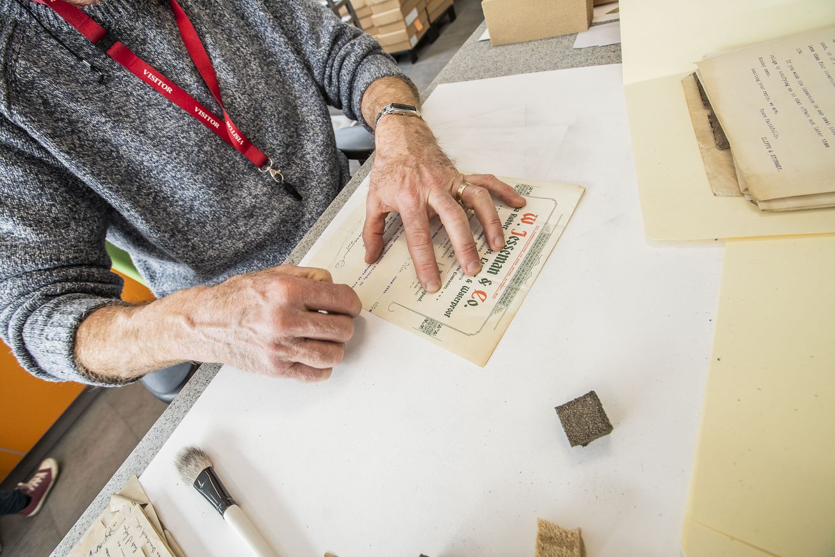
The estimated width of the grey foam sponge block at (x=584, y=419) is 3.3 cm.
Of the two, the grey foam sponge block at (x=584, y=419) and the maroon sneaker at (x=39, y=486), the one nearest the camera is the grey foam sponge block.
